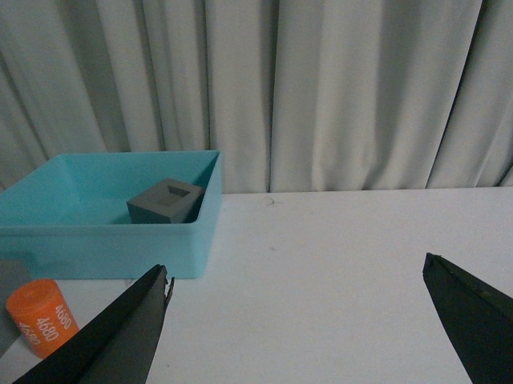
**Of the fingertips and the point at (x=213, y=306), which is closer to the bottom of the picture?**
The point at (x=213, y=306)

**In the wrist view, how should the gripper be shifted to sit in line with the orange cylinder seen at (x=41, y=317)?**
Left 227 millimetres and down 197 millimetres

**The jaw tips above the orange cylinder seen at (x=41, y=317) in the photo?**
Yes

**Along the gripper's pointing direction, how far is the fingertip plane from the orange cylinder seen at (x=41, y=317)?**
139 millimetres

